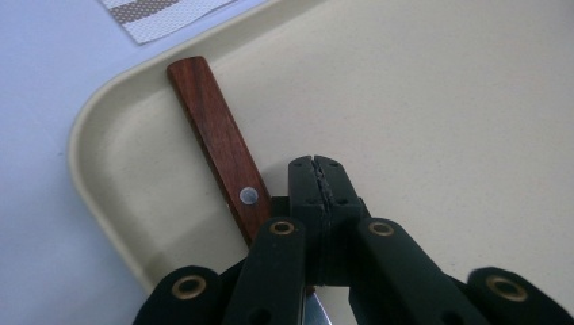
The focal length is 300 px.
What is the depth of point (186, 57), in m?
0.12
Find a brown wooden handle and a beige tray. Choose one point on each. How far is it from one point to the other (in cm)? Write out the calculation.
Brown wooden handle: at (210, 118), depth ~ 11.2 cm
Beige tray: at (417, 91), depth ~ 14.4 cm
Difference across the image ~ 9.5 cm
Depth difference = 14.4 - 11.2 = 3.2 cm
Straight-line distance = sqrt(difference across the image**2 + depth difference**2) = sqrt(9.5**2 + 3.2**2) = 10.0 cm
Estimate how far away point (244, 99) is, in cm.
12.7
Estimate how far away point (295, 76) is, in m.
0.14
